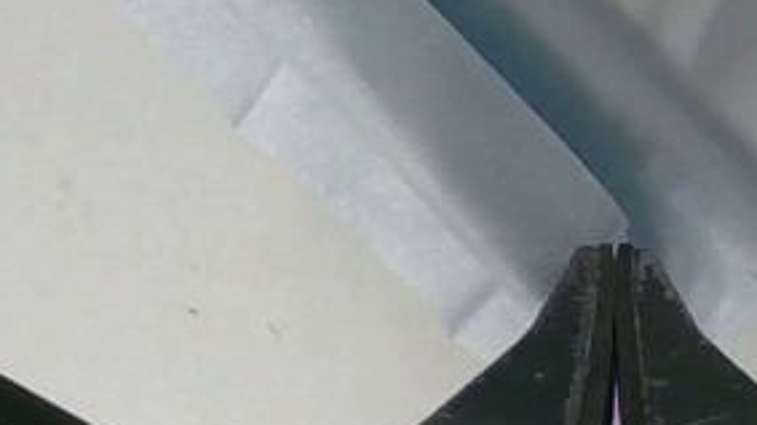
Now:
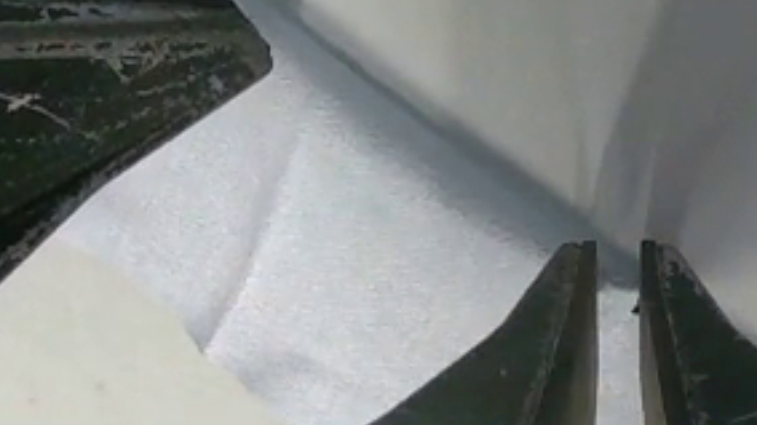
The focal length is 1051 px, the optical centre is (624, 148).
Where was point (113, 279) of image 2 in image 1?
[104, 62]
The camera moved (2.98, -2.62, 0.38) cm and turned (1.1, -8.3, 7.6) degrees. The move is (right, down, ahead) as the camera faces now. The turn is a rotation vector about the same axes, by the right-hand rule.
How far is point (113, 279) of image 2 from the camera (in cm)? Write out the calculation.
Same point in image 1: (104, 62)
Lens distortion: small
Without the rotation = (104, 62) rotated by (-1.1, 8.3, -7.6) degrees = (277, 142)
Shift in x = 277 - 113 = 164 px
Pixels from centre = 277 - 624 = -347 px
Depth = (focal length * move right - pixels from centre * move ahead) / shift = (1051 * 2.98 - (-347) * 0.38) / 164 = (3131.98 - (-131.86)) / 164 = 3263.84 / 164 = 19.9 cm
